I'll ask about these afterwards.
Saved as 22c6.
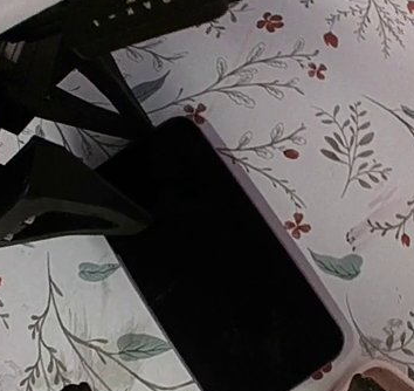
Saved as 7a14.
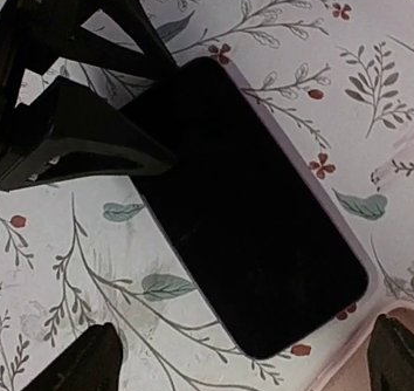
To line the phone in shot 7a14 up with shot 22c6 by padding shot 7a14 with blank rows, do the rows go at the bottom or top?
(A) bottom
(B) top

B

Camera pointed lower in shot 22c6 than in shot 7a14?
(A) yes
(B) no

B

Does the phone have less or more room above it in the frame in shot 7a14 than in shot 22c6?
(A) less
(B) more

A

